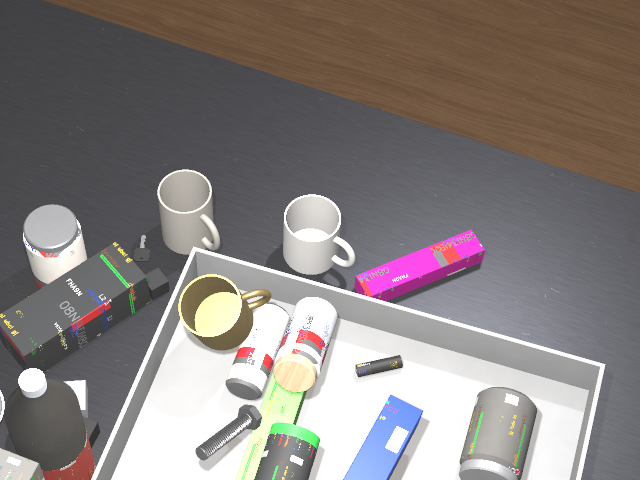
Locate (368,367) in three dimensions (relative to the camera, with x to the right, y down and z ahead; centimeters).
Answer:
(6.8, 17.9, 182.0)

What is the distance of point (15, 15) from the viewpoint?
2.185 meters

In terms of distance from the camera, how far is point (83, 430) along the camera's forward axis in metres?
1.576

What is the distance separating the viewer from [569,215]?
2002 millimetres

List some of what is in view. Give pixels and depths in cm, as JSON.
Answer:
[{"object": "mug", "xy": [313, 225], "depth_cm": 195.9}]

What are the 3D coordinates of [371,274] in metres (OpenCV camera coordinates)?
(0.075, 0.050, 1.889)

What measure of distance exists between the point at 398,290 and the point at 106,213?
1.511 feet

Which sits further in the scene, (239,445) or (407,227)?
(407,227)

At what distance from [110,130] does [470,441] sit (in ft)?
2.533

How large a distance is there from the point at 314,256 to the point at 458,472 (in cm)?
37.3

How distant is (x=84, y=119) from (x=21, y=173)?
139 millimetres

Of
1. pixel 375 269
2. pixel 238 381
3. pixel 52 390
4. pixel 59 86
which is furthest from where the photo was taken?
pixel 59 86

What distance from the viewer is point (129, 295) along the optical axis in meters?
1.833

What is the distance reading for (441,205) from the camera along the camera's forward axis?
6.572 ft

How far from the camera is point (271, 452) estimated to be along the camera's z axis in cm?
165.8

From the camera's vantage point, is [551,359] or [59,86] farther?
[59,86]

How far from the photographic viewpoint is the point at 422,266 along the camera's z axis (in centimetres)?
190.0

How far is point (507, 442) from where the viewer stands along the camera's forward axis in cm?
169.5
